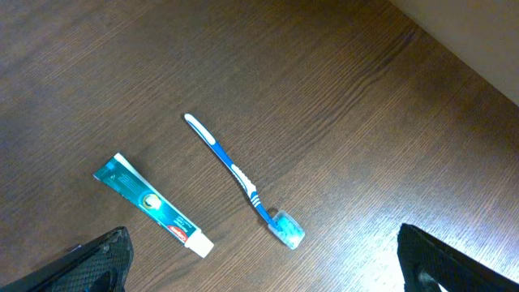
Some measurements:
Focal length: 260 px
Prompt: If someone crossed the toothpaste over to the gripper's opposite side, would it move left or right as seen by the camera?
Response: Right.

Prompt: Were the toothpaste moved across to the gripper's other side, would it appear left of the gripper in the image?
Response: No.

